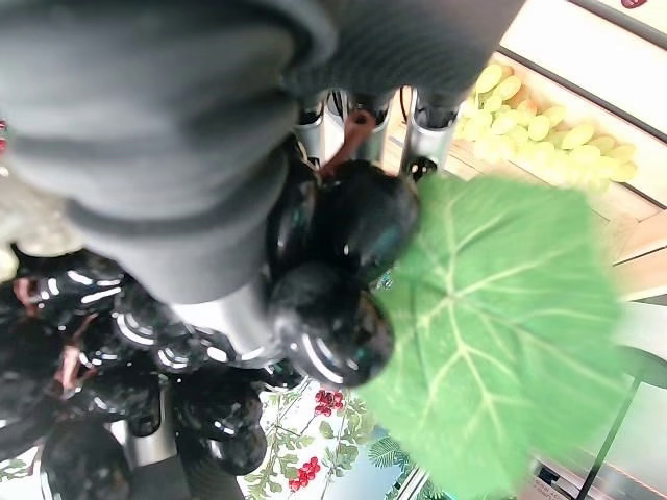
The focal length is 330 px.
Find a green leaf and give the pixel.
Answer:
(490, 345)

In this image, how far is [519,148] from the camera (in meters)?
0.33

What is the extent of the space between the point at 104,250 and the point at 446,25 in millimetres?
82

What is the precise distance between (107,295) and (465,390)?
0.12 m

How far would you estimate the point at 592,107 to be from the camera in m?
0.29

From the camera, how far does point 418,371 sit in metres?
0.10

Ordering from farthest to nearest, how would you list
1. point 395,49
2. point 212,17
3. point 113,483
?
point 113,483 → point 395,49 → point 212,17

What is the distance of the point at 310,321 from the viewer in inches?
2.98

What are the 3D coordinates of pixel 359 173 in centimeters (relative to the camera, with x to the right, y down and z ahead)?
(1.1, -2.6, 9.1)

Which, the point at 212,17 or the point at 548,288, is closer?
the point at 212,17

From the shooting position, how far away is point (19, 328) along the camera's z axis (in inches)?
4.34

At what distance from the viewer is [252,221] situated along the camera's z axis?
0.07 m

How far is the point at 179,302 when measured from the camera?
0.08m

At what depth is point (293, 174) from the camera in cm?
7.9

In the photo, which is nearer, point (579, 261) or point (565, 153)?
point (579, 261)

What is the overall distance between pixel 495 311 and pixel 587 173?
322mm

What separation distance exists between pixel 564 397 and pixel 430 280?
0.148ft

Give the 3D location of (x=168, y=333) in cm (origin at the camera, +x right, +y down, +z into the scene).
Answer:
(-4.5, 2.0, 10.0)
